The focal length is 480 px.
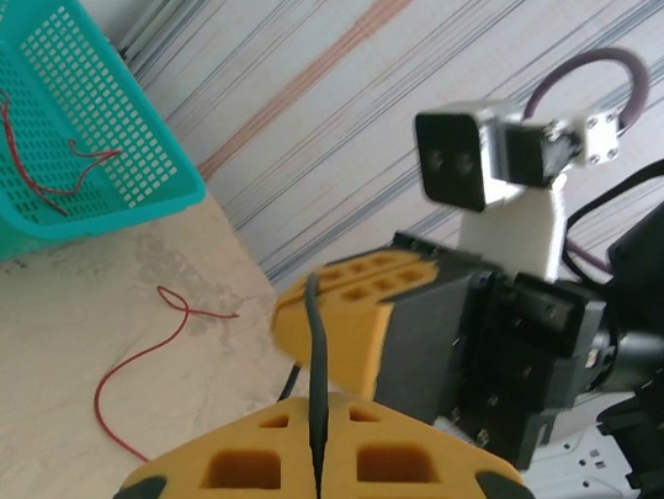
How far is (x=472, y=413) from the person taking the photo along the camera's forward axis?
0.189 metres

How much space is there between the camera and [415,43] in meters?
0.702

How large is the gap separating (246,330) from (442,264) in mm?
505

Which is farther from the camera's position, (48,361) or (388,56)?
(388,56)

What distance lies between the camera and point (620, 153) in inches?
25.61

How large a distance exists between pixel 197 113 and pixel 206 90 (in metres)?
0.044

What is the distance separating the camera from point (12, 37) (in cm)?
57.1

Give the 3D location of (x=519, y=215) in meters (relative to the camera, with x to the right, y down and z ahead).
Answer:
(0.077, -0.014, 0.199)

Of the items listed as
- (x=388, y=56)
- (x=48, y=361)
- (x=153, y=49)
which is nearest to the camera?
(x=48, y=361)

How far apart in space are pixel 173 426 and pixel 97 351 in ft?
0.349

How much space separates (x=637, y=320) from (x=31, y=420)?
0.421 meters

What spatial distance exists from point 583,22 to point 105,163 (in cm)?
64.3

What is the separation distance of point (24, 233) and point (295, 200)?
0.501m

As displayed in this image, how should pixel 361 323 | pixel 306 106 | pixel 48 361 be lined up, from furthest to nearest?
pixel 306 106 → pixel 48 361 → pixel 361 323

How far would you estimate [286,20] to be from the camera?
75.4 centimetres

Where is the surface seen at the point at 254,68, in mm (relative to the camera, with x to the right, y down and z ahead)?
(-129, -301, 786)

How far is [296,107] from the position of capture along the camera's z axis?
777 mm

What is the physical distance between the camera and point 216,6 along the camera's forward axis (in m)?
0.785

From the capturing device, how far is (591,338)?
17.3cm

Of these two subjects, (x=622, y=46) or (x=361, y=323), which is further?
(x=622, y=46)

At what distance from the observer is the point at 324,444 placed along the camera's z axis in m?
0.072

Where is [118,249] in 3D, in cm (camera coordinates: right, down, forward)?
(-24.9, 0.0, 54.9)

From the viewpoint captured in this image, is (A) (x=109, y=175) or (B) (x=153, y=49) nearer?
(A) (x=109, y=175)
